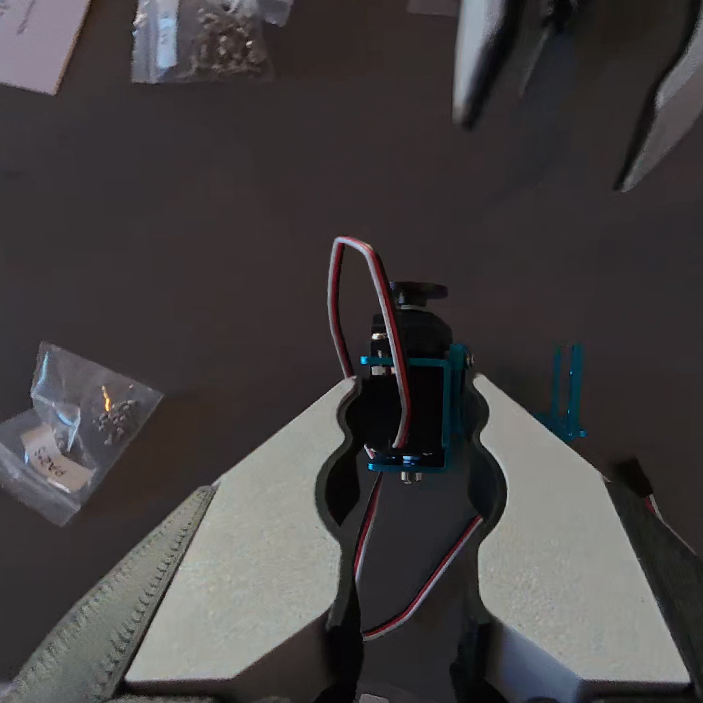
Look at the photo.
the spot at (160,378) depth from viewpoint: 8 inches
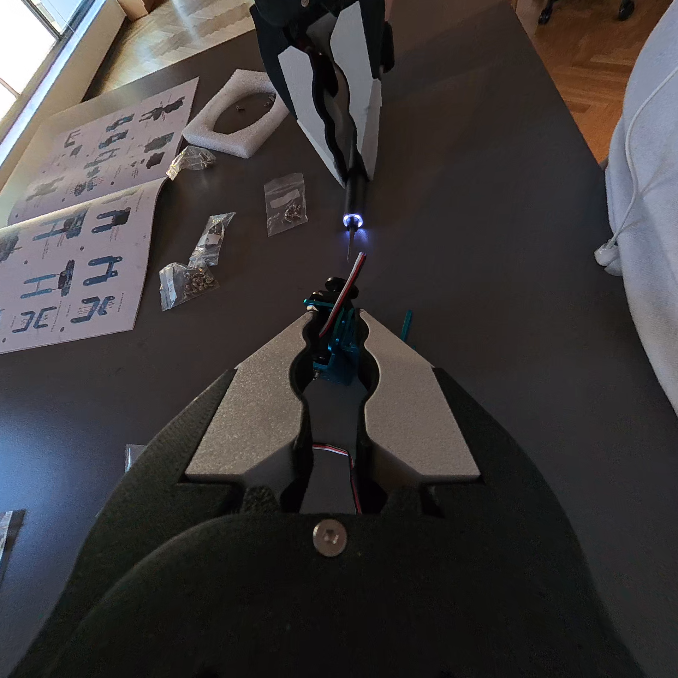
the spot at (395,139) depth from viewpoint: 10 inches
